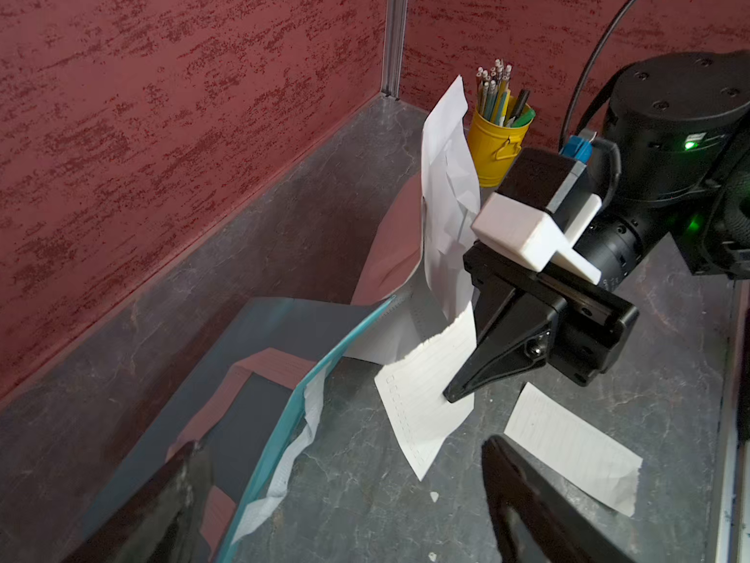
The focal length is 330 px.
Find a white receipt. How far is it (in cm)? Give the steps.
Position in the image: (598, 464)
Endpoints: (562, 475), (594, 427)
Span in pixels = √((594 − 562)² + (475 − 427)²) = 58 px
Actual span ≈ 6.9 cm
Depth = focal length × actual span ÷ span in pixels = 330 × 6.9 ÷ 58 = 39.3 cm
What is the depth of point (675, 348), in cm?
44.0
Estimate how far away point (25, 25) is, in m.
0.291
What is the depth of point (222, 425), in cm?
27.1
